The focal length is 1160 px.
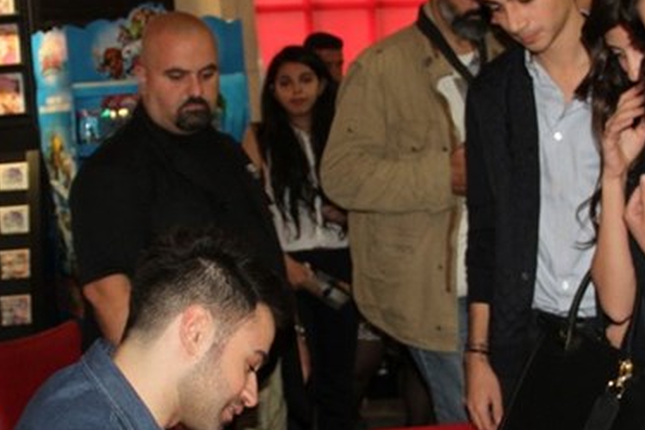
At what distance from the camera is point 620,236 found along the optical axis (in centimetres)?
224

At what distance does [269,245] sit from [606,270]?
1092mm

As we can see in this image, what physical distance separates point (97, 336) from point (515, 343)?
1097 mm

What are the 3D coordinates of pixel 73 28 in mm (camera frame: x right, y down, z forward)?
(-1156, -862, 5436)

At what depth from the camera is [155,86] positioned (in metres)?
2.98

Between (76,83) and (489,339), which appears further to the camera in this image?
(76,83)

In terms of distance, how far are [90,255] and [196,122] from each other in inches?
17.2

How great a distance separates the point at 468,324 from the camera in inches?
111

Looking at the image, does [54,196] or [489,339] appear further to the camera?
[54,196]

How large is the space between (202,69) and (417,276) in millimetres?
803

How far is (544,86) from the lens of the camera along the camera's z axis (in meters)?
2.64

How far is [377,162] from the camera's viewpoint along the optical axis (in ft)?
10.5

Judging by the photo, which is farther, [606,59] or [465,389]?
[465,389]

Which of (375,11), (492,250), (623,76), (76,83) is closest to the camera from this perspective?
(623,76)

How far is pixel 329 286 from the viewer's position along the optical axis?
171 inches

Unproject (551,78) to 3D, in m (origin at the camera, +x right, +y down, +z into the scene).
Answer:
(0.51, -0.31, 2.62)

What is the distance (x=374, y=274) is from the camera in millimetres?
3343

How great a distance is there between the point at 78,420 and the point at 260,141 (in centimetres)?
336

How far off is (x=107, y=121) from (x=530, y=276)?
11.0 ft

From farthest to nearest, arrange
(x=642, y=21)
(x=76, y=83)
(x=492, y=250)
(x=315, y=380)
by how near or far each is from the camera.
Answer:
(x=76, y=83), (x=315, y=380), (x=492, y=250), (x=642, y=21)

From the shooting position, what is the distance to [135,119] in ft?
9.88

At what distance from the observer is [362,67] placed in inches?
130

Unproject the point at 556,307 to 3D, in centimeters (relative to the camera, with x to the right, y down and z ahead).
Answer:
(53, 21, 262)
